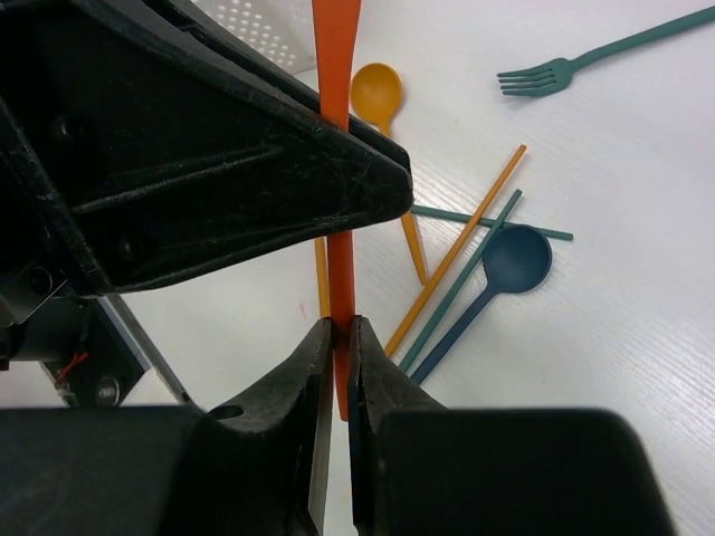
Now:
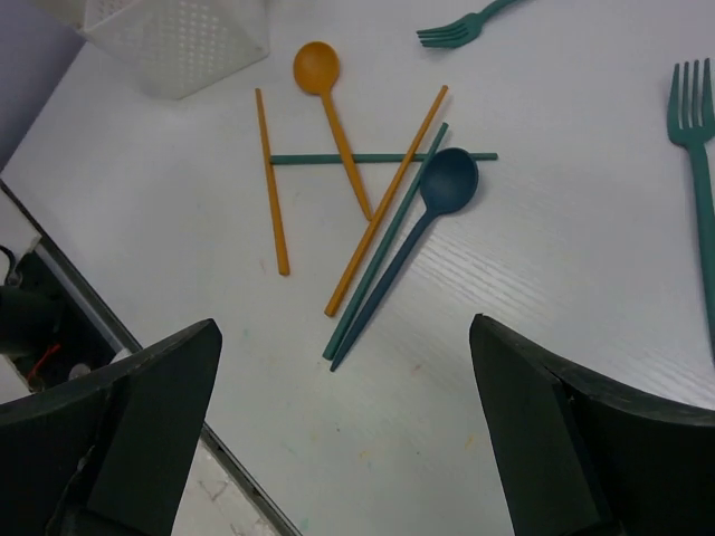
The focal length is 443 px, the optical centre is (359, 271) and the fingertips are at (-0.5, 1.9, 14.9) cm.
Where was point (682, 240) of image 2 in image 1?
out of view
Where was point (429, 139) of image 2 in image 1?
[499, 203]
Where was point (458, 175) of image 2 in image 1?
[526, 255]
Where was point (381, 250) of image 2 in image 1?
[434, 321]
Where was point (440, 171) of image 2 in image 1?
[507, 247]
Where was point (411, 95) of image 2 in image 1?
[483, 145]
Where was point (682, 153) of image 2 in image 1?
out of view
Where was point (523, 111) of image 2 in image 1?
[611, 189]
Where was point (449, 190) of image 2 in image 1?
[515, 269]
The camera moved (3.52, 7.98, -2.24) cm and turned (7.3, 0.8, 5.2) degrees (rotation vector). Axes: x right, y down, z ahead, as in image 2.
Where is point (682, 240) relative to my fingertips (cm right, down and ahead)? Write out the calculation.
Match in image 1: out of view, so can't triangulate
Depth ≈ 24.4 cm
Right of the camera ≈ 18.1 cm
Down from the camera ≈ -1.7 cm
From the fingertips = (right, down, depth) - fingertips = (18.1, -1.7, 24.4) - (-0.5, 1.9, 14.9) = (18.6, -3.6, 9.5) cm
Between the fingers? no
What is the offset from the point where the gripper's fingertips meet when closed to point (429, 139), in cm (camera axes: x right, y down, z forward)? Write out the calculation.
Match in image 1: (499, 203)
Lens distortion: small
With the camera's turn undone = (499, 203) rotated by (-7.3, -0.8, -5.2) degrees = (486, 248)
Shift in y = 248 - 139 = 109 px
Pixels from centre = 248 - 271 = -23 px
Depth = (focal length * move down - pixels from centre * move ahead) / shift = (443 * 7.98 - (-23) * (-2.24)) / 109 = (3535.14 - 51.52) / 109 = 3483.62 / 109 = 32.0 cm
Right of the camera = (x - centre x) * depth / focal length = (429 - 359) * 32.0 / 443 = 5.1 cm
Down from the camera = (y - centre y) * depth / focal length = (139 - 271) * 32.0 / 443 = -9.5 cm
From the fingertips = (right, down, depth) - fingertips = (5.1, -9.5, 32.0) - (-0.5, 1.9, 14.9) = (5.6, -11.4, 17.1) cm
Between the fingers? no
